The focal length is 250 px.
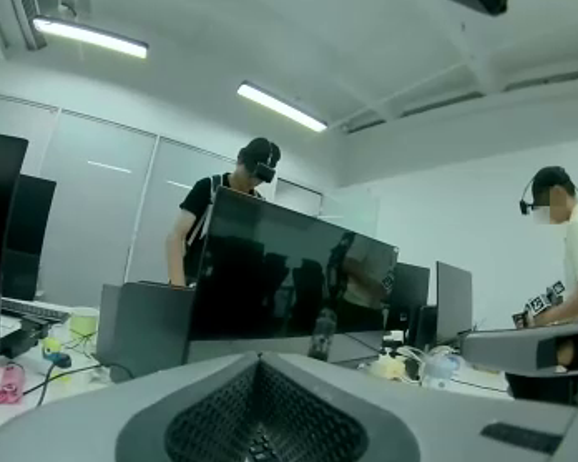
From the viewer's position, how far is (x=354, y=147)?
4178 millimetres

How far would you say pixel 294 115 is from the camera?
2876 millimetres

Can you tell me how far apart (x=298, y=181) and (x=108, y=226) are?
2715 millimetres

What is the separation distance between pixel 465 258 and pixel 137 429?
309.2 cm

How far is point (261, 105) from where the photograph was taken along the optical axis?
3.490 metres

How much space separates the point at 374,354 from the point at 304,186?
3.393 meters

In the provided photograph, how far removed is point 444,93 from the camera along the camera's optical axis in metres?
2.938

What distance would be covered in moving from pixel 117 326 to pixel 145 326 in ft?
0.200

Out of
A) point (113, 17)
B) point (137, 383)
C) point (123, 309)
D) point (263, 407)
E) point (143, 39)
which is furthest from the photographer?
point (143, 39)

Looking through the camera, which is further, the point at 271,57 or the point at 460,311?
the point at 271,57

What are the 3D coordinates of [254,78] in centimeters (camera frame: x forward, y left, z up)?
(327.9, 44.0, 220.5)

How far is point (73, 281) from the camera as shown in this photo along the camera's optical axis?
2100mm

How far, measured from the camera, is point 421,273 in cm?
147.5

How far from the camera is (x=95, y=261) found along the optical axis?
2.253 meters

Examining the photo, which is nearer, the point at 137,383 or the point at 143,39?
the point at 137,383

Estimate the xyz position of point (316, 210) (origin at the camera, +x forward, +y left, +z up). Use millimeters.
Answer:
(4124, -453, 341)

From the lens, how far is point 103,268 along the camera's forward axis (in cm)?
230.5

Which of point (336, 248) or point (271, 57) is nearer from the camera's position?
point (336, 248)

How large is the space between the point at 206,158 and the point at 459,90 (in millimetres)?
3443

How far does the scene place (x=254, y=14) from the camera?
2.214 meters

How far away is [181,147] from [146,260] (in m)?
1.464

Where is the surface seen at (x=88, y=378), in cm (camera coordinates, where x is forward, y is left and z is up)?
(40.9, 44.4, -34.1)

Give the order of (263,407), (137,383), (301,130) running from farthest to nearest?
(301,130), (263,407), (137,383)
